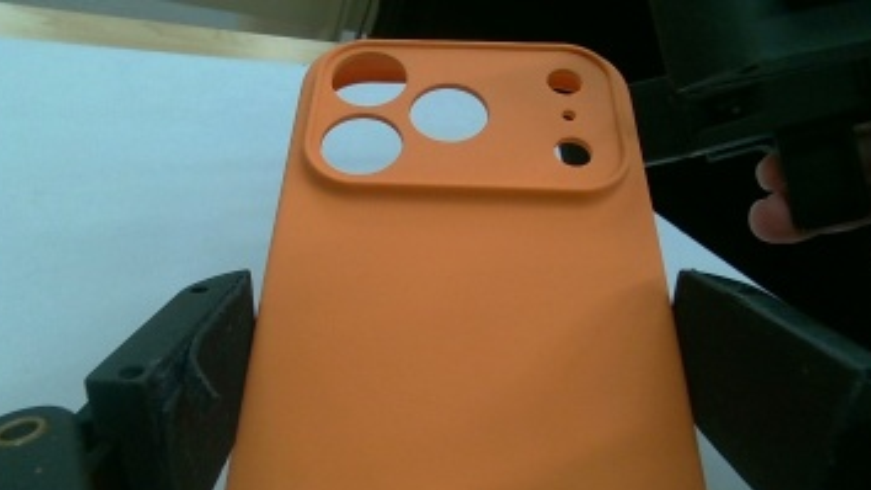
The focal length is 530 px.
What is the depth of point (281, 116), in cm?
31.6
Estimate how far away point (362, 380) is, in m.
0.09
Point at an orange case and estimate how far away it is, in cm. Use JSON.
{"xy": [466, 454], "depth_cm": 8.7}
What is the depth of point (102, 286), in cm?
17.7
